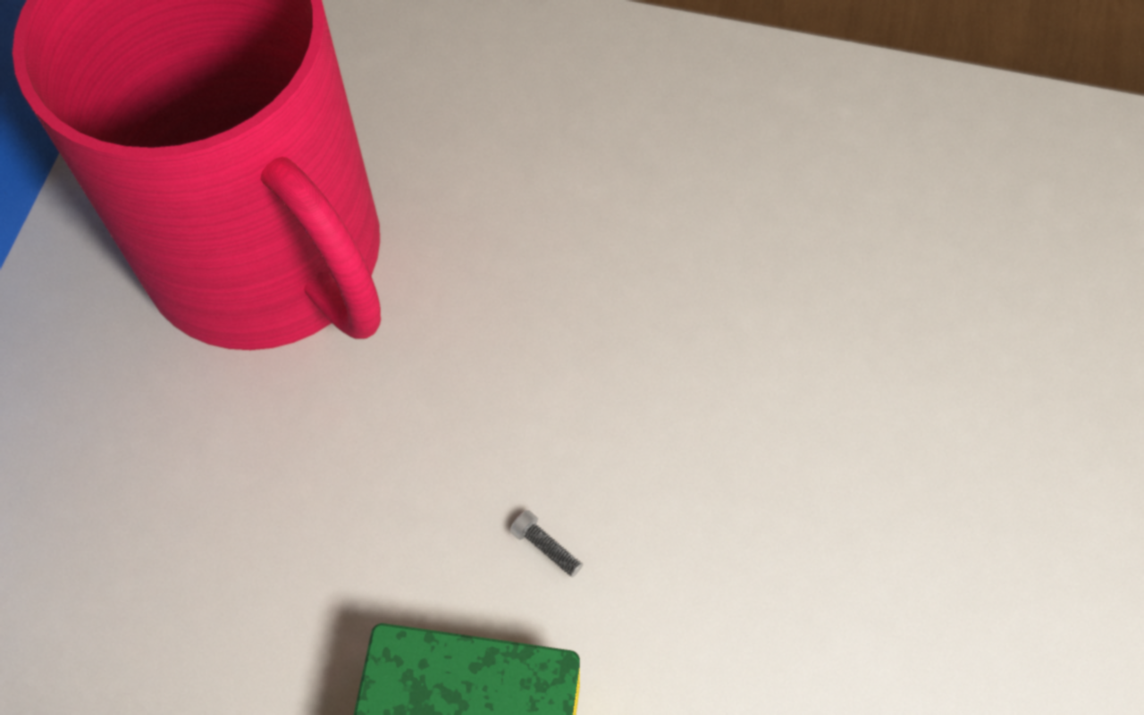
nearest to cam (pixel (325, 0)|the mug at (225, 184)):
mug at (225, 184)
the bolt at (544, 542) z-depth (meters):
0.404
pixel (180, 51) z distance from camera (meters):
0.420
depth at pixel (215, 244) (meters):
0.379
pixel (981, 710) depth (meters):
0.389
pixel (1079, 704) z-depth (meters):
0.389
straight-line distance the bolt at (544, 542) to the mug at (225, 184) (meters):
0.145
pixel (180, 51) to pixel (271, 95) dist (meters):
0.036
